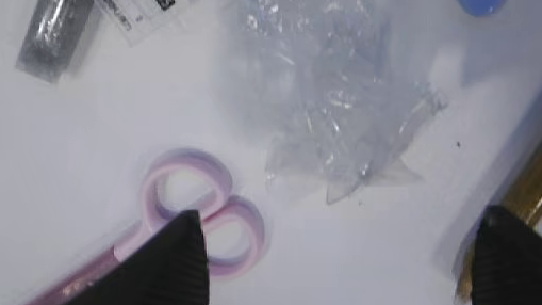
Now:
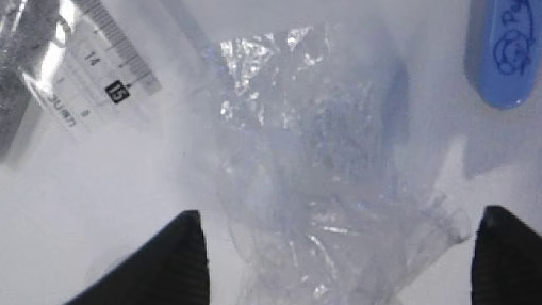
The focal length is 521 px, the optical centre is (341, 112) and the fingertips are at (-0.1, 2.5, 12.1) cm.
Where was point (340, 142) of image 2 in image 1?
[345, 43]
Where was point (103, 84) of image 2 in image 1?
out of view
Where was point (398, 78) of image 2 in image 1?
out of view
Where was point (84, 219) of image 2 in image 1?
[134, 116]
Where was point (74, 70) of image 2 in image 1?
out of view
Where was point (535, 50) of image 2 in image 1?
out of view
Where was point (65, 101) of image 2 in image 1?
[122, 8]
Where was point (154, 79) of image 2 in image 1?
out of view
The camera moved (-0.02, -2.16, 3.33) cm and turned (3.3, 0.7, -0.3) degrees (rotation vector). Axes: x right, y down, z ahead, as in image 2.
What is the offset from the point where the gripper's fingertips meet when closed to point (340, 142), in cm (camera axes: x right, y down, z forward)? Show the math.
Same point in image 1: (345, 43)
Lens distortion: small
Corrected for the turn = (345, 43) rotated by (-3.3, -0.7, 0.3) degrees = (339, 73)
Parallax in y = 73 - 142 = -69 px
Pixels from centre = 73 - 112 = -39 px
Depth = (focal length * move down - pixels from centre * move ahead) / parallax = (521 * (-2.16) - (-39) * 3.33) / (-69) = (-1125.36 - (-129.87)) / (-69) = -995.49 / (-69) = 14.4 cm
Right of the camera = (x - centre x) * depth / focal length = (340 - 341) * 14.4 / 521 = 0.0 cm
Down from the camera = (y - centre y) * depth / focal length = (142 - 112) * 14.4 / 521 = 0.8 cm
From the fingertips = (right, down, depth) - fingertips = (0.0, 0.8, 14.4) - (-0.1, 2.5, 12.1) = (0.1, -1.7, 2.3) cm
Between the fingers? no
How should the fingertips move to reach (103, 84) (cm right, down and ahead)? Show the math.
Same point in image 1: out of view, so can't triangulate
Estimated depth ≈ 13.6 cm
Right of the camera = (x - centre x) * depth / focal length = (103 - 341) * 13.6 / 521 = -6.2 cm
Down from the camera = (y - centre y) * depth / focal length = (84 - 112) * 13.6 / 521 = -0.7 cm
From the fingertips = (right, down, depth) - fingertips = (-6.2, -0.7, 13.6) - (-0.1, 2.5, 12.1) = (-6.1, -3.2, 1.5) cm
Between the fingers? no
